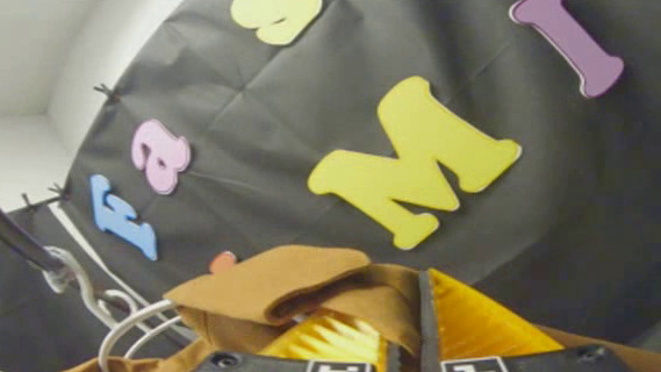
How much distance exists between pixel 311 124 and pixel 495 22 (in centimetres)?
49.8

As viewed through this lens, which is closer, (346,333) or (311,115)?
(346,333)

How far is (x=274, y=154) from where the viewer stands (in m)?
0.965

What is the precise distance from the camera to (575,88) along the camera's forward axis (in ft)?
2.186

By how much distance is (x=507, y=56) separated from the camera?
700 millimetres

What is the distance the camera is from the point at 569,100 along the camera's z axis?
674 millimetres

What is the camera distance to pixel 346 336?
105 millimetres

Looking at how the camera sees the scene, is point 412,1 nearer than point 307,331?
No

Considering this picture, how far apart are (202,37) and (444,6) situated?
0.671 meters

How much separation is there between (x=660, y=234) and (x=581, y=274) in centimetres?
24.4

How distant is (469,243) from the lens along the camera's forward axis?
0.839 metres

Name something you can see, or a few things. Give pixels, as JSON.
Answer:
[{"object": "coat", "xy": [285, 283]}, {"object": "white hanger", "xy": [121, 327]}]

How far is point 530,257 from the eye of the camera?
30.99 inches

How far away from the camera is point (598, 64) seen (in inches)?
24.61

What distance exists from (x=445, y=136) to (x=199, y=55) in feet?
2.396

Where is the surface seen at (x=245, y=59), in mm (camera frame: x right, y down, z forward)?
(-234, -375, 951)

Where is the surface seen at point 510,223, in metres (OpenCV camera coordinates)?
(0.400, 0.098, 0.785)
